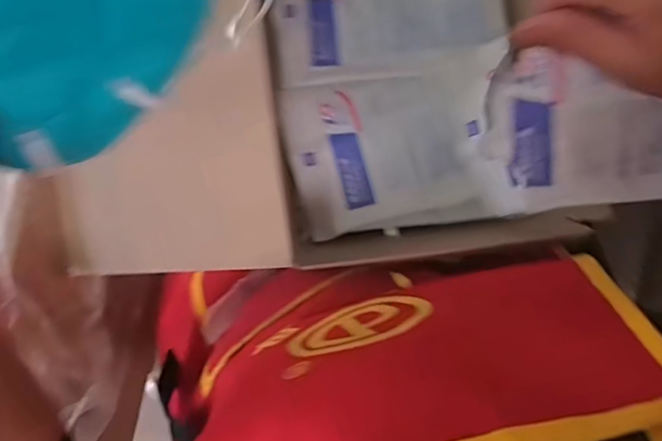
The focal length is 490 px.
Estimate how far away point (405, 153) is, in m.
0.364
